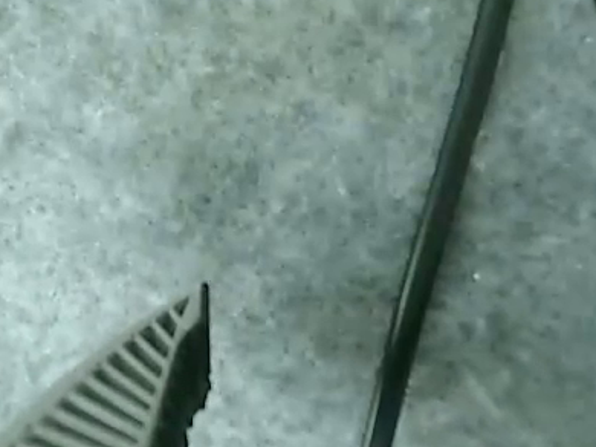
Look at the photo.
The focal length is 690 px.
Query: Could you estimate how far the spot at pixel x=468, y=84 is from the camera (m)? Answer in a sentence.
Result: Its depth is about 0.121 meters.
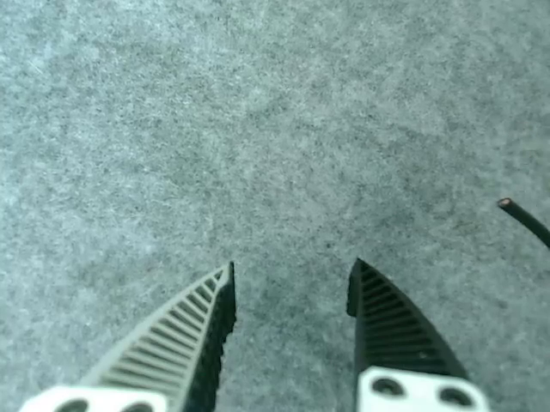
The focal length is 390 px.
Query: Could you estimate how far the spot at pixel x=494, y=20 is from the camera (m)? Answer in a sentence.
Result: Its depth is about 0.193 meters.
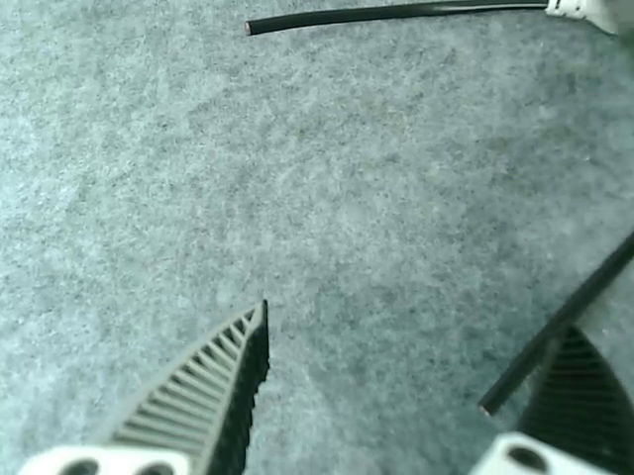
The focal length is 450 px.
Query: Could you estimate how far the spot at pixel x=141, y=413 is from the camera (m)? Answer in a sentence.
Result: Its depth is about 0.082 meters.
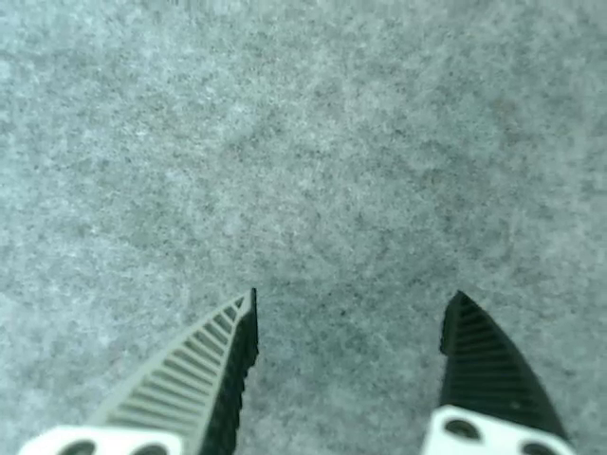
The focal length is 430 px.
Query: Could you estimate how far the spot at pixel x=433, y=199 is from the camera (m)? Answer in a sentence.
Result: Its depth is about 0.142 meters.
